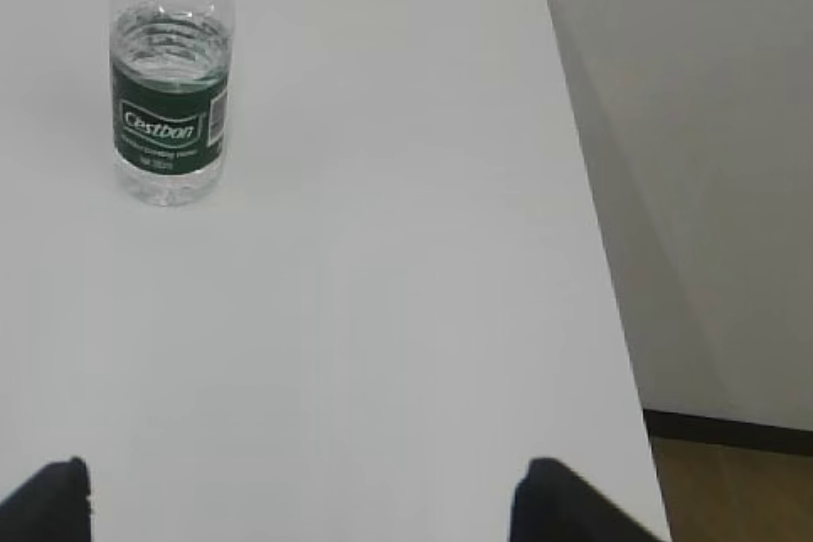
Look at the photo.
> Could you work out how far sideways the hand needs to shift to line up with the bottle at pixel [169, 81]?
left: 5.6 cm
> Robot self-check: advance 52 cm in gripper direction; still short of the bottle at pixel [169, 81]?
no
